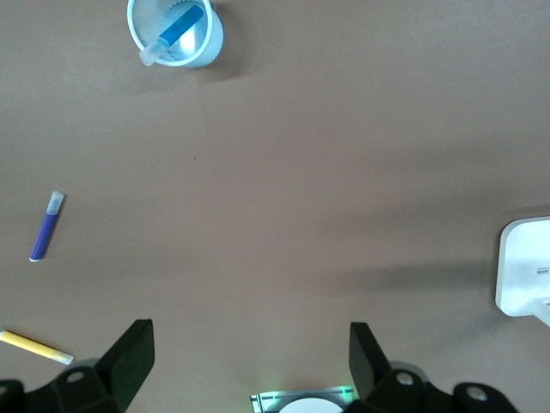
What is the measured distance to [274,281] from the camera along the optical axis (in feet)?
1.82

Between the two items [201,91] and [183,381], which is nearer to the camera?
[201,91]

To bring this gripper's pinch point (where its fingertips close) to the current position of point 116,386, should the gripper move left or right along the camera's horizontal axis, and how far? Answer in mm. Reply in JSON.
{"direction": "left", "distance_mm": 46}

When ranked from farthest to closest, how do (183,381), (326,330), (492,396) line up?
(183,381) > (326,330) > (492,396)

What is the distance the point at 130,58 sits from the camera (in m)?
0.45

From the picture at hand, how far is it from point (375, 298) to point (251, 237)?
0.767 ft

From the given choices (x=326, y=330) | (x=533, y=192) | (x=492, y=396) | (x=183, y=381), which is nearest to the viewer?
(x=492, y=396)

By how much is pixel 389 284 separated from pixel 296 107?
0.32 metres

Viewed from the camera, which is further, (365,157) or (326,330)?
(326,330)

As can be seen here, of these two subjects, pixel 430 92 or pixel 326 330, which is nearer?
pixel 430 92

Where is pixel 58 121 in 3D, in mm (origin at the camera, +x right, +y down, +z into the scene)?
(-318, -125, 480)

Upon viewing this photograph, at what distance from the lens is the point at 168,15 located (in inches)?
16.83

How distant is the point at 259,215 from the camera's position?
517 millimetres

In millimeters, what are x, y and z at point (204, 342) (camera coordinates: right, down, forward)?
(-131, 244, 599)

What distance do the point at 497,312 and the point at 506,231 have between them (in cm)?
15.4

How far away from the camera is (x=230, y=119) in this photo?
1.550ft

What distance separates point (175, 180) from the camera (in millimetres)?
503

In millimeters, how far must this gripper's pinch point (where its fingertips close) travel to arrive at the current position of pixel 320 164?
356

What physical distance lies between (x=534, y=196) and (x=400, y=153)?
0.22m

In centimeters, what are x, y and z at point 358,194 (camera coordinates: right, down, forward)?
(12.3, -2.1, 50.2)

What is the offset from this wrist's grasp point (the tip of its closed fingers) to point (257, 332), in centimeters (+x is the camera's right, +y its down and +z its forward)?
(-2.4, 16.1, 42.4)

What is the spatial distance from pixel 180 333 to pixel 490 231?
0.55m

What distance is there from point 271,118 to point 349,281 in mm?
290

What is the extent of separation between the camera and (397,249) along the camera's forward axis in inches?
20.85

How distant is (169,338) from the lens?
0.60 m

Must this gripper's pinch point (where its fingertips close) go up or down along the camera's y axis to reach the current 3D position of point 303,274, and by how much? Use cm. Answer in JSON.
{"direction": "down", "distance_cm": 4.9}

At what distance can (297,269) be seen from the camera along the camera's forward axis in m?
0.55
